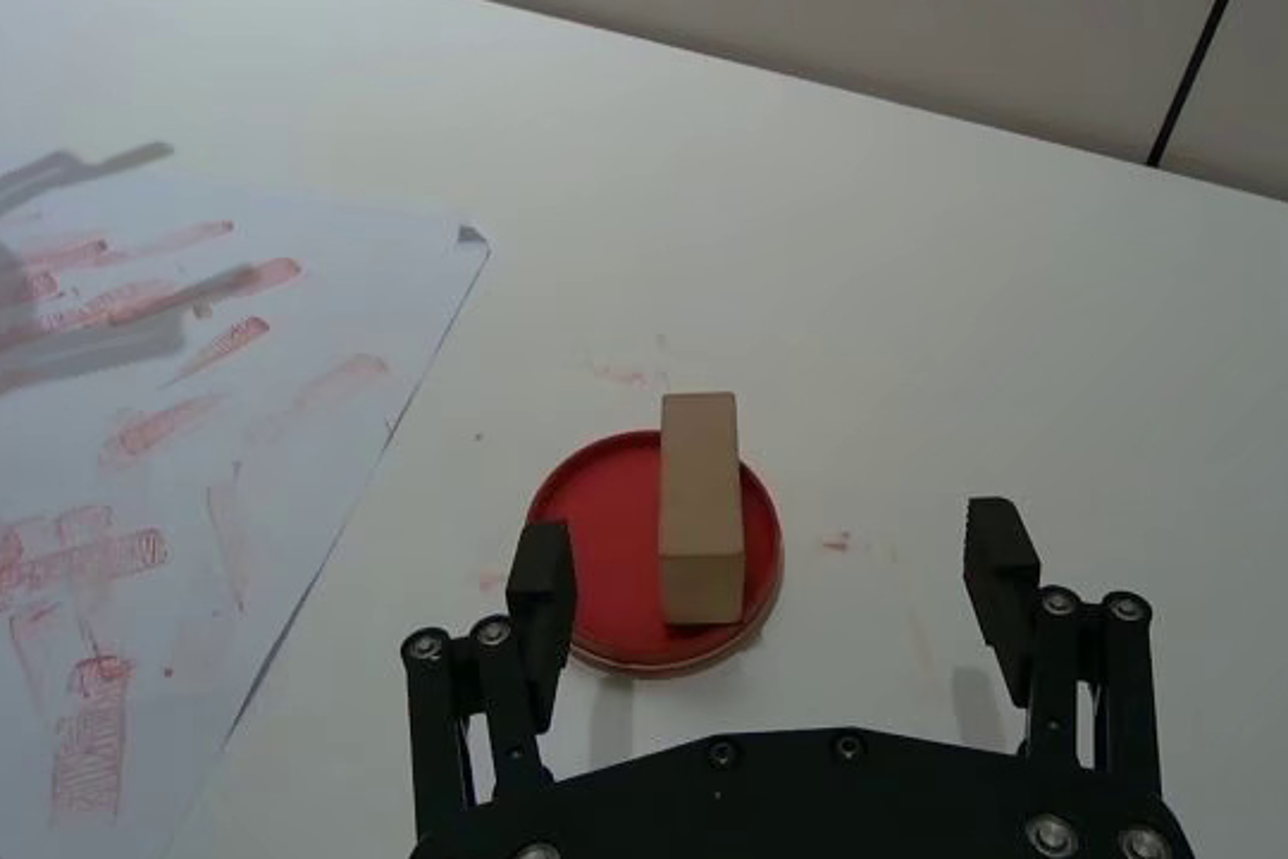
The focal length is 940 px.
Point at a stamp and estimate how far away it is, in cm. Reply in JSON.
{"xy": [700, 499], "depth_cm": 21.7}
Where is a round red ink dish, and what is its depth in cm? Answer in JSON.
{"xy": [609, 485], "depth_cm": 25.9}
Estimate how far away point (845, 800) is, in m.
0.10
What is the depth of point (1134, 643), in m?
0.14
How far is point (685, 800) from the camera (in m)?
0.10
